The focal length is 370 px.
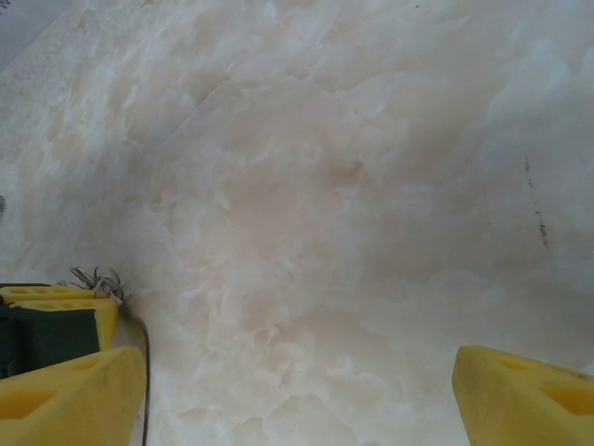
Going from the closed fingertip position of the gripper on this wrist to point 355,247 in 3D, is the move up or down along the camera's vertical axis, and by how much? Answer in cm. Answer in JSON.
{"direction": "up", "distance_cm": 2.6}

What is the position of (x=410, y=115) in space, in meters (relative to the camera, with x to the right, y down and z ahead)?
(0.051, -0.050, 0.164)

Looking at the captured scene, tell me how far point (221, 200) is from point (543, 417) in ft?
0.623

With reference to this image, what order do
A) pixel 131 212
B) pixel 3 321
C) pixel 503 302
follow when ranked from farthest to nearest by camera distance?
pixel 131 212 → pixel 3 321 → pixel 503 302

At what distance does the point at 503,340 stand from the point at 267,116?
16.5 cm

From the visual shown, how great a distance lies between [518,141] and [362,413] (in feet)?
0.396

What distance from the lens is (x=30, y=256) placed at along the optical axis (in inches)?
14.50

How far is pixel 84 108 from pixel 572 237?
427mm

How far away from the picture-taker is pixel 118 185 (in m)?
0.299

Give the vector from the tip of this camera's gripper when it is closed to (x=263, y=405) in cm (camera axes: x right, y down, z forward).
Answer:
(-1.7, 4.9, 7.8)

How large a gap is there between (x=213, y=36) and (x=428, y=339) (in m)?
0.253

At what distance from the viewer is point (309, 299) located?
0.560 ft

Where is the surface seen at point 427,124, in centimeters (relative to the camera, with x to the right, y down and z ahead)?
(5.7, -4.5, 15.8)

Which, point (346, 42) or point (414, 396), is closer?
point (414, 396)

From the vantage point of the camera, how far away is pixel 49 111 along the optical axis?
43.9 centimetres

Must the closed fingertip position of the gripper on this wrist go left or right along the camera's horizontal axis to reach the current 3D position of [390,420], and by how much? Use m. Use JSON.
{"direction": "right", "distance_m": 0.035}

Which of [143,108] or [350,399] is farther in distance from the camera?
[143,108]

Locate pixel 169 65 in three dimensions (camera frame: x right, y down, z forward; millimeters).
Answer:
(-105, -133, 298)

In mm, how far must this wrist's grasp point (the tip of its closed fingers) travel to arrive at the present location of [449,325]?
69

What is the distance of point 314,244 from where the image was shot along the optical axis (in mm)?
177

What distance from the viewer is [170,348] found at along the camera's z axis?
217 mm

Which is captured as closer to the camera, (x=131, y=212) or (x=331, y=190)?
(x=331, y=190)

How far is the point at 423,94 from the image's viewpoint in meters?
0.163

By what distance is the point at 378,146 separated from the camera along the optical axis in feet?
0.556

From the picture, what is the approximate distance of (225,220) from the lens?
21.6 cm

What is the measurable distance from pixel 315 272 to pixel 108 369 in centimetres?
10.7

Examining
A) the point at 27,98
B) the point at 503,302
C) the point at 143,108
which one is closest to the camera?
the point at 503,302
